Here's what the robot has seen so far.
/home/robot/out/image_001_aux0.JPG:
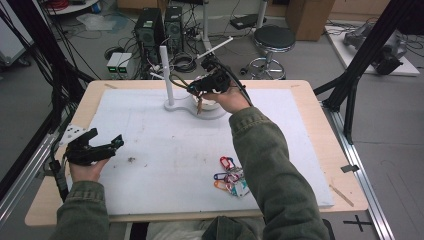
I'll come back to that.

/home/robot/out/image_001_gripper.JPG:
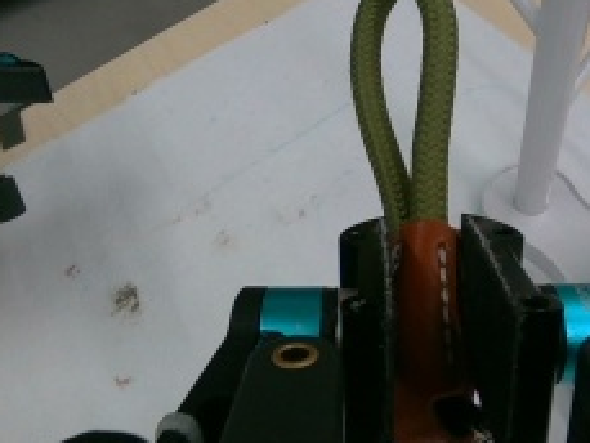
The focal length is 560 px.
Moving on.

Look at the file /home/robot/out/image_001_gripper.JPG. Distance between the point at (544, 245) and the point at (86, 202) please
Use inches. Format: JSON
{"estimate_in": 12.7}
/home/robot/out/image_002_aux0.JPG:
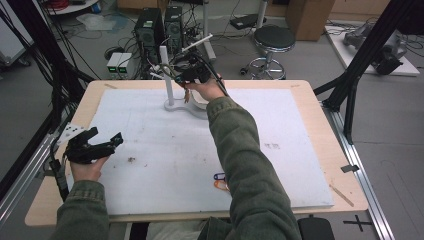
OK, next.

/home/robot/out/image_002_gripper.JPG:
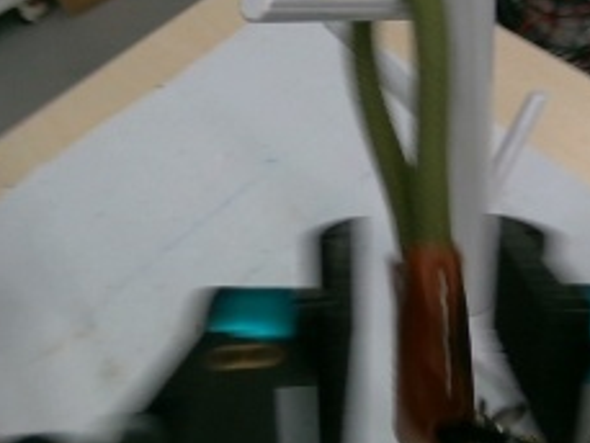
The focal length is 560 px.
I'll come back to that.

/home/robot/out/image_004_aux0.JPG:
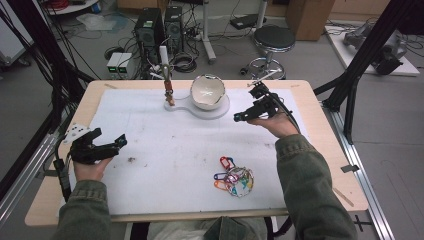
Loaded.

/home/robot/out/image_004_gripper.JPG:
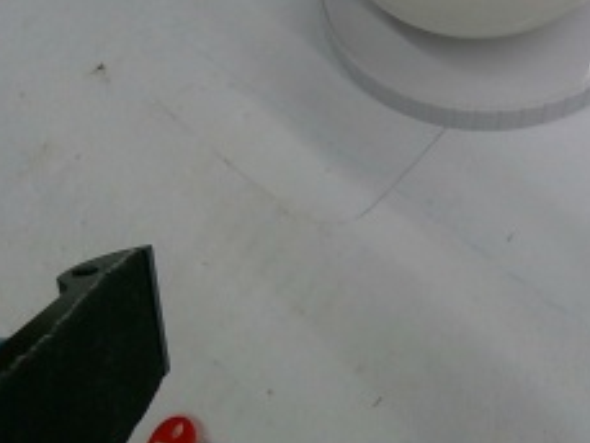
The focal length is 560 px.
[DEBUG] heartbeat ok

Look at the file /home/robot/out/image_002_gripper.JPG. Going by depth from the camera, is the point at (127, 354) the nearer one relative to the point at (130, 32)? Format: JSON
{"estimate": true}
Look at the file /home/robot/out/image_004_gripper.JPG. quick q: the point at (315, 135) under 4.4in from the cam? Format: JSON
{"estimate": false}
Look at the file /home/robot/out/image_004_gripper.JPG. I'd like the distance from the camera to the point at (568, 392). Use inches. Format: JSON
{"estimate_in": 8.0}
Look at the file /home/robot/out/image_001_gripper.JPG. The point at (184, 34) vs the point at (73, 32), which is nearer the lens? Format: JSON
{"estimate": "point at (184, 34)"}
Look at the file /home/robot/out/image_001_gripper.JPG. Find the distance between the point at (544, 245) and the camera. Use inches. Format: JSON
{"estimate_in": 12.0}
